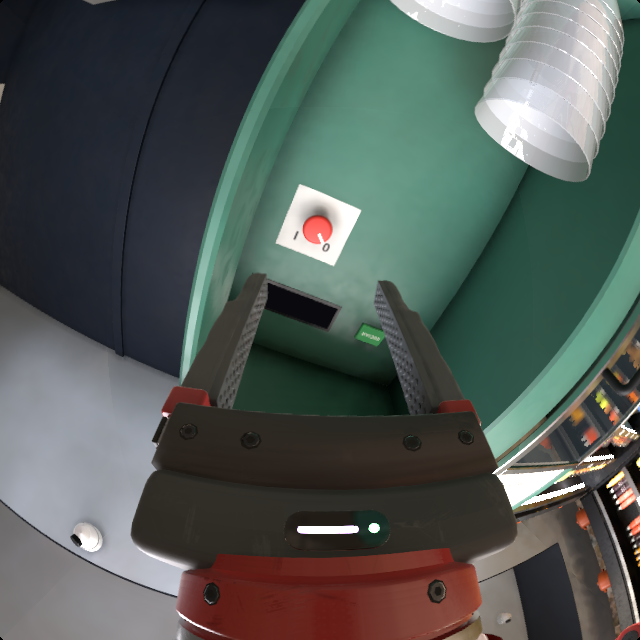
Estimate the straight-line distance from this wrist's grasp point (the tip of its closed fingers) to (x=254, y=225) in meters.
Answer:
0.187

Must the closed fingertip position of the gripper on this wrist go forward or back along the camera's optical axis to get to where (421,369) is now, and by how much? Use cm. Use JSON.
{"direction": "back", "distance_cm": 7.2}

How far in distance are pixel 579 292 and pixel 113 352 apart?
75.38 inches

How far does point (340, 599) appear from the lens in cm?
2.1

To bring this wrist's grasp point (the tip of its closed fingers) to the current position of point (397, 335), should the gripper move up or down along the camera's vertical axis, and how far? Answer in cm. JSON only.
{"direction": "down", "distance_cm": 2.7}

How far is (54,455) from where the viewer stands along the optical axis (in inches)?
27.47

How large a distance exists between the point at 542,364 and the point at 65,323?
2154 millimetres

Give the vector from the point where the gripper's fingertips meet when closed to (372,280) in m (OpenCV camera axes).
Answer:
(0.067, -0.032, 0.180)

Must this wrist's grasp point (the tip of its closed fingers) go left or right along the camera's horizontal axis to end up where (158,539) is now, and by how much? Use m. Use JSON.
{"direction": "left", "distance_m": 0.030}

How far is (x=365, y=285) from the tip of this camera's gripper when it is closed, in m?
0.195

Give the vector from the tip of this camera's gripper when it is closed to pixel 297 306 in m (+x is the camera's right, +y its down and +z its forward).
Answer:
(-0.031, 0.001, 0.197)

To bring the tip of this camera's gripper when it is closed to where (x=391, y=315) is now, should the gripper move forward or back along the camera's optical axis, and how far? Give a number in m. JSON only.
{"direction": "back", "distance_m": 0.035}

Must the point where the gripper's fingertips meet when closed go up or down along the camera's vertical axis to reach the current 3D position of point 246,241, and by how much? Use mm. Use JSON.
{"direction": "up", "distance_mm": 78}

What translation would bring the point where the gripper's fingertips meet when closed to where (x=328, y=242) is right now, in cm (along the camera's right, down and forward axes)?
(0.9, -7.4, 15.3)

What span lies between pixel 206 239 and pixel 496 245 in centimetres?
34.2

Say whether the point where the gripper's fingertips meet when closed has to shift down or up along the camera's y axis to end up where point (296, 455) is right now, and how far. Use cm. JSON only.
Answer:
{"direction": "down", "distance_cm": 4.8}

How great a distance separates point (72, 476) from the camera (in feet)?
2.267

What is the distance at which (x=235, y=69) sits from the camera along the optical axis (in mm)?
656

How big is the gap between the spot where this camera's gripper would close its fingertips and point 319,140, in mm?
199

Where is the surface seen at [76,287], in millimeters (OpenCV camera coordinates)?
(-1392, -186, 1104)
